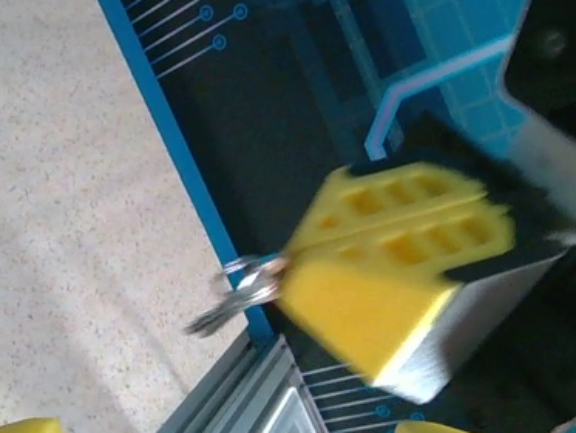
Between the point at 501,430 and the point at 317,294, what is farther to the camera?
the point at 501,430

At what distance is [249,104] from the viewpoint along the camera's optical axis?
2.367 ft

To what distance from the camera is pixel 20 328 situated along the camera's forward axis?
1.436 feet

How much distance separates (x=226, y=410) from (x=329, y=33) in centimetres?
42.2

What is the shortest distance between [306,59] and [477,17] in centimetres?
18.0

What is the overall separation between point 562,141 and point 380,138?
0.498 m

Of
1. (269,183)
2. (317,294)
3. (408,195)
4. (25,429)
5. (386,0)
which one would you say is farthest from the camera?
(269,183)

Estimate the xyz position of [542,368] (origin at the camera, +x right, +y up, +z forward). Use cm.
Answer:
(7.4, -4.5, 18.3)

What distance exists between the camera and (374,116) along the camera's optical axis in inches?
26.72

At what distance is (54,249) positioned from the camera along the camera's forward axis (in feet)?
1.618

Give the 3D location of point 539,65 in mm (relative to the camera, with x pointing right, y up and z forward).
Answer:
(71, 43, 179)

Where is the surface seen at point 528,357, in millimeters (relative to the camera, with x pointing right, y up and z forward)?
(71, -42, 186)

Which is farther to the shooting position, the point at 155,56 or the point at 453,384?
the point at 155,56

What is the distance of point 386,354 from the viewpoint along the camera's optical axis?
15.2 centimetres

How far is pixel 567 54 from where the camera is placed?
17.1 centimetres

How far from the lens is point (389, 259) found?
0.489 feet

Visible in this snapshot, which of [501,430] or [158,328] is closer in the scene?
[501,430]

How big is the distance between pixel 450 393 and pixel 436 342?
0.048 meters

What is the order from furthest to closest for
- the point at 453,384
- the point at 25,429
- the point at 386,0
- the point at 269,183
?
the point at 269,183 → the point at 386,0 → the point at 453,384 → the point at 25,429

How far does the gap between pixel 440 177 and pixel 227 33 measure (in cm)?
57.5

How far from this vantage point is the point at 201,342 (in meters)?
0.637

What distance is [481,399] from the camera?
0.192m

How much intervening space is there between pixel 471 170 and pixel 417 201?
39 mm
